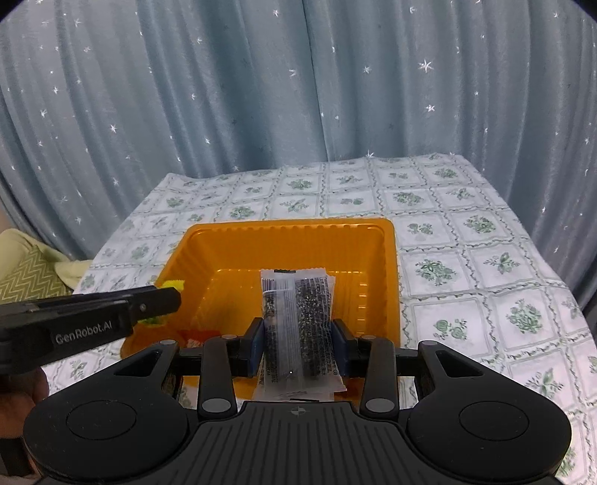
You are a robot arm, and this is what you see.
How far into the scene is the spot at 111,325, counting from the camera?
0.115 metres
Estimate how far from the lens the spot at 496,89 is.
0.482 metres
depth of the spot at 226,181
0.639 metres
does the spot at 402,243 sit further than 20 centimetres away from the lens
Yes
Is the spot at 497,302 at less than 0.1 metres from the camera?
No
